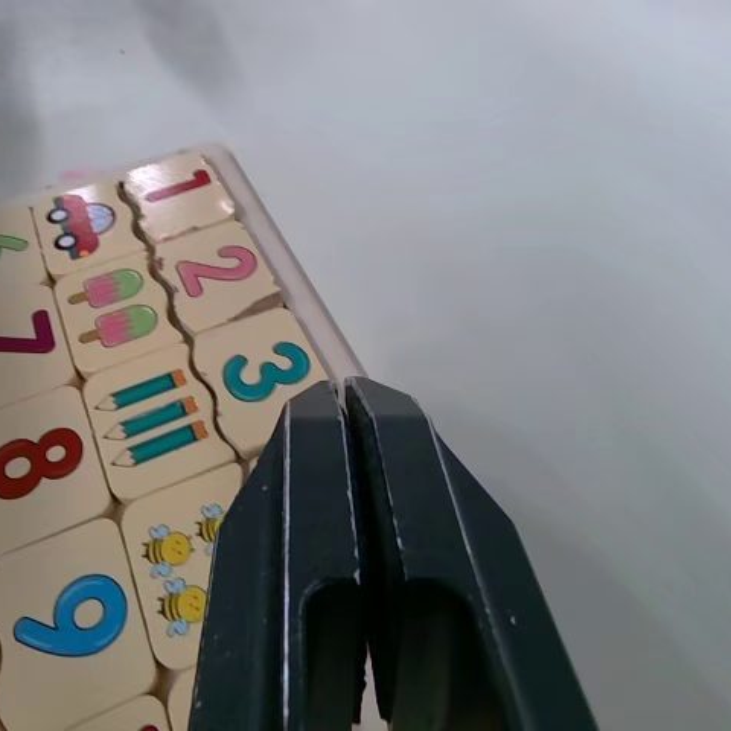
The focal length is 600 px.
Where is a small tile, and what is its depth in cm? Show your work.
Location: (61, 605)
Opposite edges: (0, 645), (138, 609)
Apparent span = √((138 - 0)² + (645 - 609)²) = 143 px
True span ≈ 2.7 cm
Depth = focal length × true span / apparent span = 600 × 2.7 / 143 = 11.3 cm
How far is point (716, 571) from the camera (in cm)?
11.9
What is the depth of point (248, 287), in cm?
16.3
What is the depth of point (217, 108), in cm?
21.5
